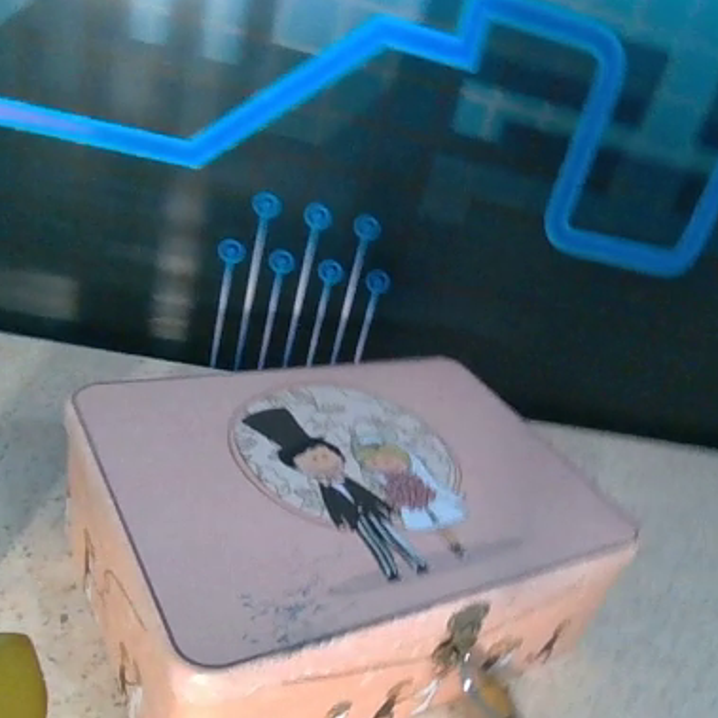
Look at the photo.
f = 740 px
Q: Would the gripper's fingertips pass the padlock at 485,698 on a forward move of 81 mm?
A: No.
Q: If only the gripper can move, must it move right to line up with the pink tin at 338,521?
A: No.
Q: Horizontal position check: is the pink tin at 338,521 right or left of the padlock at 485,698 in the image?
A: Left.
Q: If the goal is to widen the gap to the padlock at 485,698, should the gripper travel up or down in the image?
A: Up.
